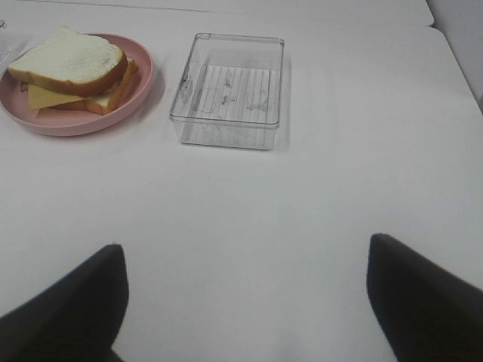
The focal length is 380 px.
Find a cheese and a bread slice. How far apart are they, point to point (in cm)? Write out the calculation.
Cheese: at (41, 97), depth ≈ 49.5 cm
Bread slice: at (71, 63), depth ≈ 49.8 cm
Gap across the image ≈ 5.9 cm
Depth gap = 49.8 - 49.5 = 0.3 cm
Distance = sqrt(gap across the image^2 + depth gap^2) = sqrt(5.9^2 + 0.3^2) = 5.9 cm
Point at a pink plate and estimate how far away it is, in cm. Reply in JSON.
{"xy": [53, 122], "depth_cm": 49.9}
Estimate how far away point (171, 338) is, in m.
0.332
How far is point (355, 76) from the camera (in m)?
0.581
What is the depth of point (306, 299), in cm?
35.4
